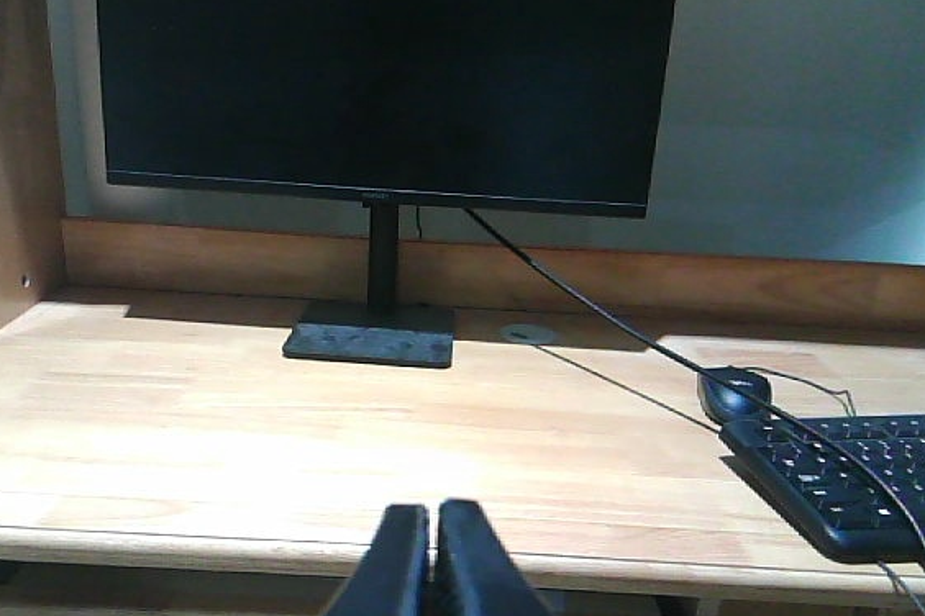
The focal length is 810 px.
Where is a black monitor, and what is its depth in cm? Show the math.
Position in the image: (386, 97)
Edges: (107, 178), (650, 178)
Apparent size = 650 - 107 = 543 px
Physical size ≈ 52.9 cm
Distance from the camera = focal length * physical size / apparent size = 810 * 52.9 / 543 = 78.9 cm
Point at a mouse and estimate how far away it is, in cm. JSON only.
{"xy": [730, 392], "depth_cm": 73.2}
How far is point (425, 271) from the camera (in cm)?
97.8
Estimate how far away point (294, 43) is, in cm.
75.8
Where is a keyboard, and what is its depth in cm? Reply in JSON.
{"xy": [861, 482], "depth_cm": 58.3}
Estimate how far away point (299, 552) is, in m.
0.520
